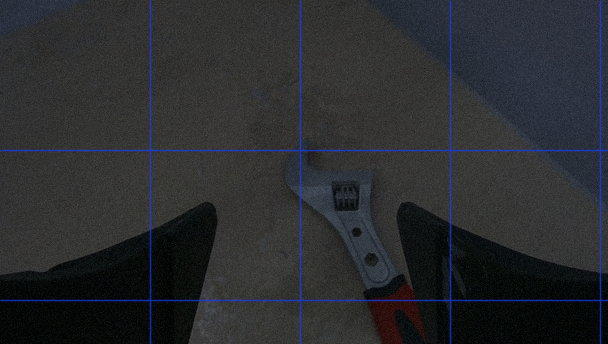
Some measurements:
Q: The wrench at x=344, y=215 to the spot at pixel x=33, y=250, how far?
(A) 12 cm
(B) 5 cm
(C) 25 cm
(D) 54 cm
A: (C)
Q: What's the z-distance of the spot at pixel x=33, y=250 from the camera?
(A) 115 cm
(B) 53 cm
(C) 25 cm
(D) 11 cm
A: (C)
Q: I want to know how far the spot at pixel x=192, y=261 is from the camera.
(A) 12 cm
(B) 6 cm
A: (A)
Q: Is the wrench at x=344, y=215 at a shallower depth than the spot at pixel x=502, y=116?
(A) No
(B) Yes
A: (B)
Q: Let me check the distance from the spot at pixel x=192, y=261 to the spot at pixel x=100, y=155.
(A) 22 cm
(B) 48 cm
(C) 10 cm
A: (A)
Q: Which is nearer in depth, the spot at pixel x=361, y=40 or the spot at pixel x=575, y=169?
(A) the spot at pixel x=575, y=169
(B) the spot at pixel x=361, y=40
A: (A)
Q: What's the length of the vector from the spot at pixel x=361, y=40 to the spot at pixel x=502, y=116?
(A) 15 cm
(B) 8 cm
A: (A)
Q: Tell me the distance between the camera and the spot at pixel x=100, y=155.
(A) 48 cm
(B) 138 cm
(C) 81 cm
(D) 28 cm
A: (D)
